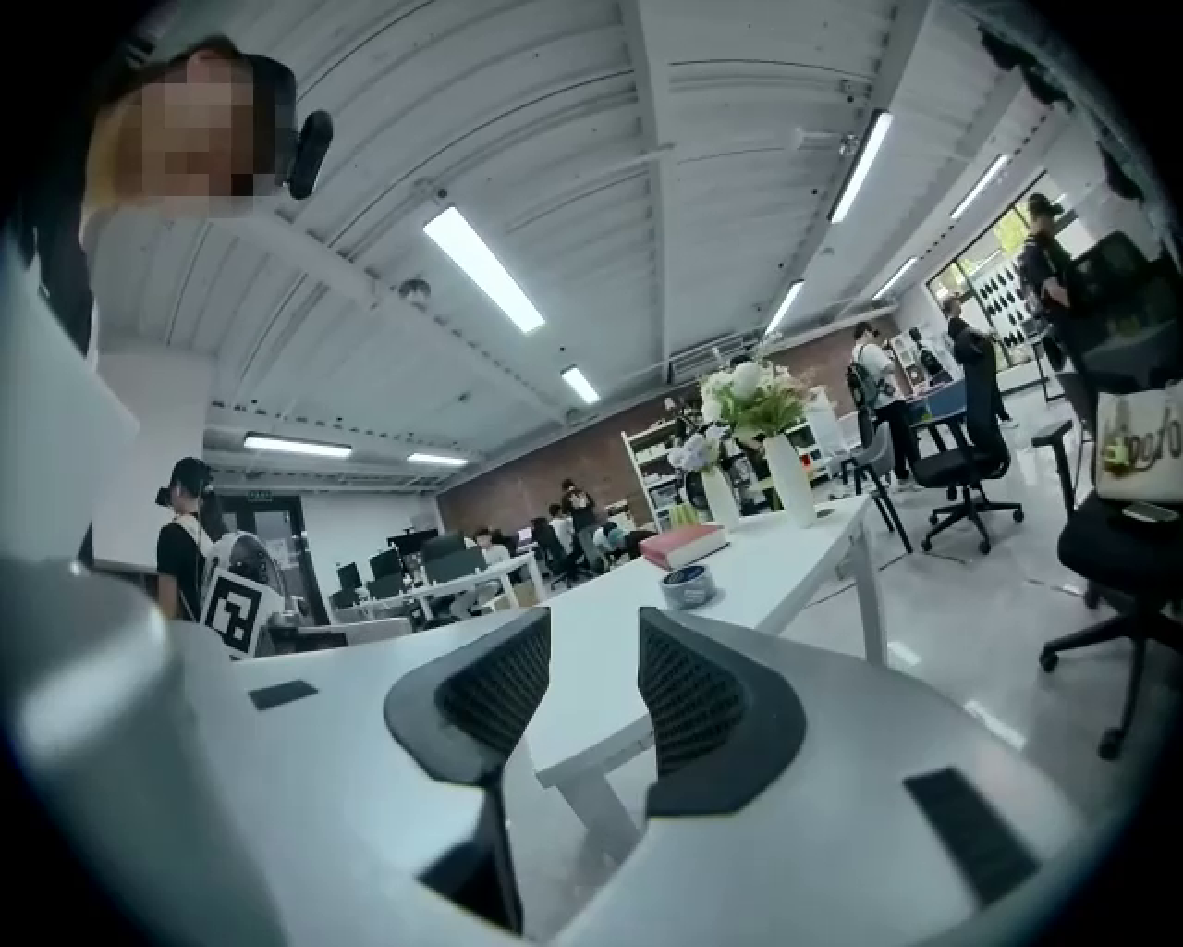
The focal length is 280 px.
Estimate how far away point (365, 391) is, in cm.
239.9
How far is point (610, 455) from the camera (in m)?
4.551
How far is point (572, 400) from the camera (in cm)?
463.1
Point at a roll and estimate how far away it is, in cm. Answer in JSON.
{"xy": [686, 585], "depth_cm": 41.3}
